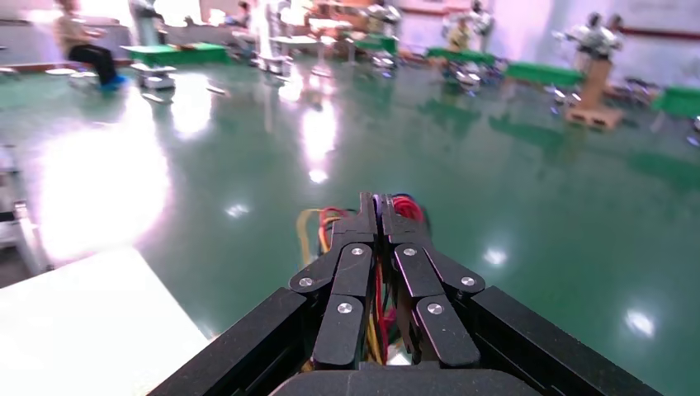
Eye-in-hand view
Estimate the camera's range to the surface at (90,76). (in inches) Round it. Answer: 158
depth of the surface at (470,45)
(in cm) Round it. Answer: 593
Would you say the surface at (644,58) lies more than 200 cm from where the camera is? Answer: yes
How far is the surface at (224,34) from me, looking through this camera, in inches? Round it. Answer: 217
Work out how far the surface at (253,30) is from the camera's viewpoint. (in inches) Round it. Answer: 227
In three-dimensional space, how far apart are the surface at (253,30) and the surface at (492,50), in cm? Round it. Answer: 390
